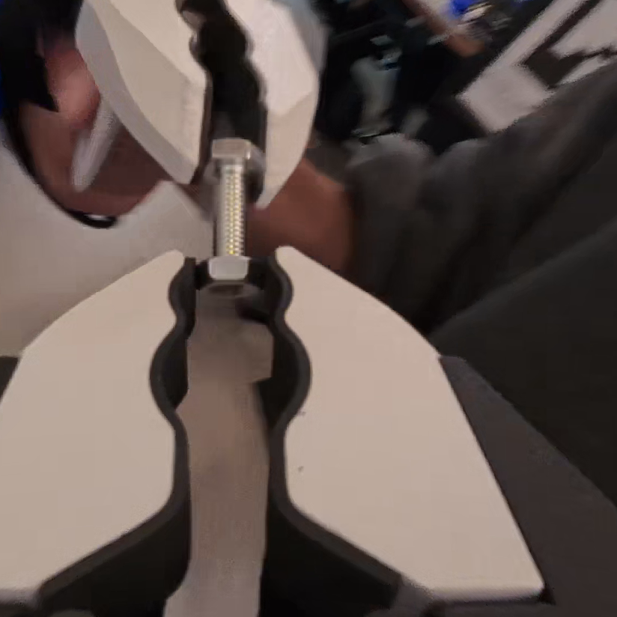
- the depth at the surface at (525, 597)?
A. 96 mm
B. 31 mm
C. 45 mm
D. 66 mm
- D.
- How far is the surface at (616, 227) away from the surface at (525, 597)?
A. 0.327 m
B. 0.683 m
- A.
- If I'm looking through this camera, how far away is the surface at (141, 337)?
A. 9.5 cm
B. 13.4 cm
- A.
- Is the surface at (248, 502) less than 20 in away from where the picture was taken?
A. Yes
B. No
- A.
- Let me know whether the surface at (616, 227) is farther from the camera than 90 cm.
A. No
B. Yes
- A.
